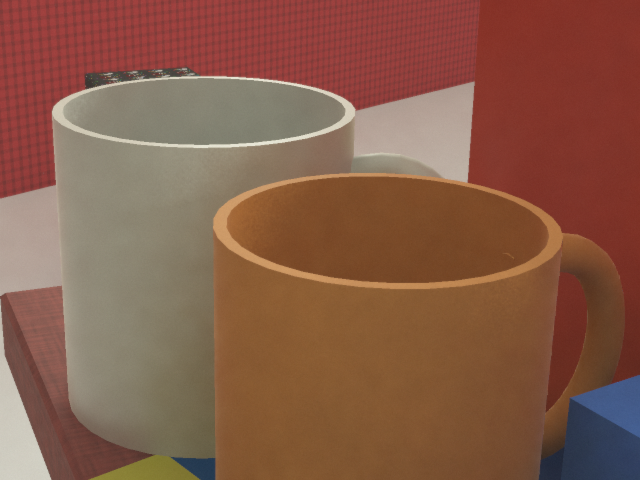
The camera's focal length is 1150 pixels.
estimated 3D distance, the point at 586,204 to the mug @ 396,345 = 12 centimeters
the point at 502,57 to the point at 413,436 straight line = 14 centimeters
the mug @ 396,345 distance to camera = 23 centimeters
